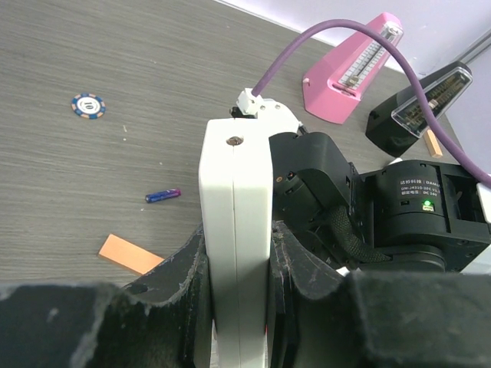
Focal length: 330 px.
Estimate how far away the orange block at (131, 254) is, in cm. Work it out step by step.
Physical span: about 2.6 cm
Edges: (125, 268), (136, 245)
Apparent span = sqrt((136 - 125)^2 + (268 - 245)^2) = 25 px
Distance from the camera = focal length * physical span / apparent span = 330 * 2.6 / 25 = 34.3 cm
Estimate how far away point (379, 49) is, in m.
0.56
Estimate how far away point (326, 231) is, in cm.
24.7
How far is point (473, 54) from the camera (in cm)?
92.4
